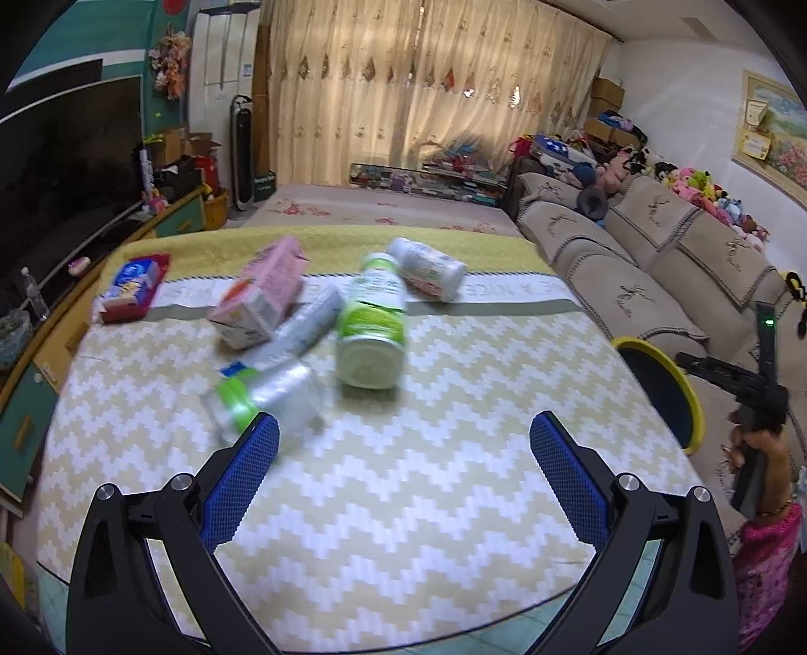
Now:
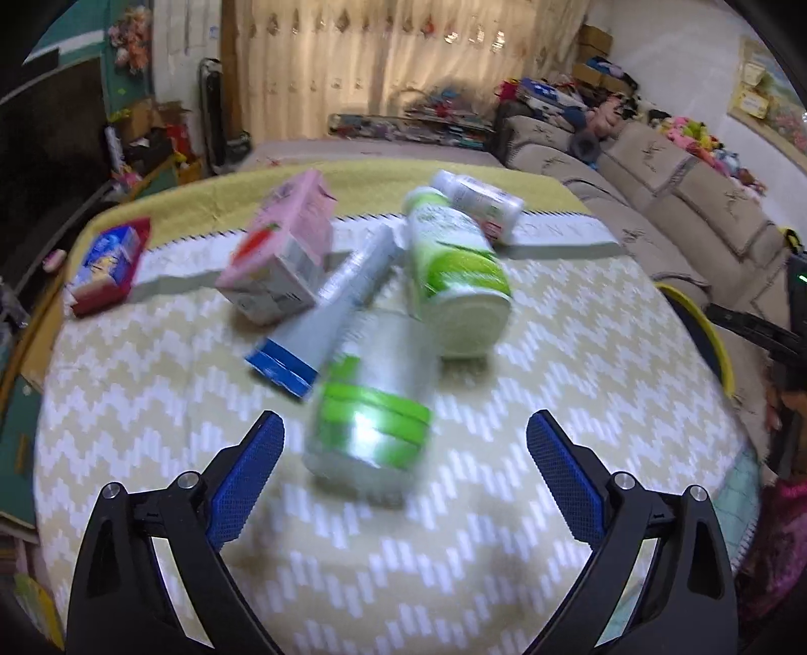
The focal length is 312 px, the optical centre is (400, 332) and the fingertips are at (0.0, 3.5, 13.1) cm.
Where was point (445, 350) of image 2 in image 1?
[353, 381]
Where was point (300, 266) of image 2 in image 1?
[262, 312]
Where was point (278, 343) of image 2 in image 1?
[244, 364]
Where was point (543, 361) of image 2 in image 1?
[448, 400]
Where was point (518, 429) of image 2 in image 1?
[407, 449]
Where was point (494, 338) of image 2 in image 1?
[394, 377]
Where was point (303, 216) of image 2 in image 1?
[271, 275]
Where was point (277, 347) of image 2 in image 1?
[242, 366]
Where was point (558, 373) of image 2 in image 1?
[460, 411]
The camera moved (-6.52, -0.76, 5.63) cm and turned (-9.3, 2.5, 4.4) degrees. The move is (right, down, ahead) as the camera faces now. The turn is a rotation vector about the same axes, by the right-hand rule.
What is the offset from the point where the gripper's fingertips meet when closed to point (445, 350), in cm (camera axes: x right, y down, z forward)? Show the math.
Same point in image 1: (353, 381)
Lens distortion: small
With the camera's turn undone = (353, 381) rotated by (9.3, -2.5, -4.4) degrees = (342, 334)
Disparity in x = 342 − 445 = -103 px
Pixels from centre = 342 − 400 = -58 px
Depth = (focal length × move right − pixels from centre × move ahead) / disparity = (312 × (-6.52) − (-58) × 5.63) / (-103) = (-2034.24 − (-326.54)) / (-103) = -1707.7 / (-103) = 16.6 cm
Right of the camera = (x − centre x) × depth / focal length = (445 − 400) × 16.6 / 312 = 2.4 cm
Down from the camera = (y − centre y) × depth / focal length = (350 − 332) × 16.6 / 312 = 1.0 cm
From the fingertips = (right, down, depth) − fingertips = (2.4, 1.0, 16.6) − (0.0, 3.5, 13.1) = (2.4, -2.5, 3.5) cm
Would closing now pinch that exact spot? no
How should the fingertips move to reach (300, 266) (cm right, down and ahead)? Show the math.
Same point in image 1: (262, 312)
Lens distortion: too large to triangulate
Estimated depth ≈ 16.0 cm
Right of the camera ≈ -5.4 cm
Down from the camera ≈ -3.6 cm
From the fingertips = (right, down, depth) − fingertips = (-5.4, -3.6, 16.0) − (0.0, 3.5, 13.1) = (-5.4, -7.1, 2.9) cm
Would closing now pinch that exact spot? no
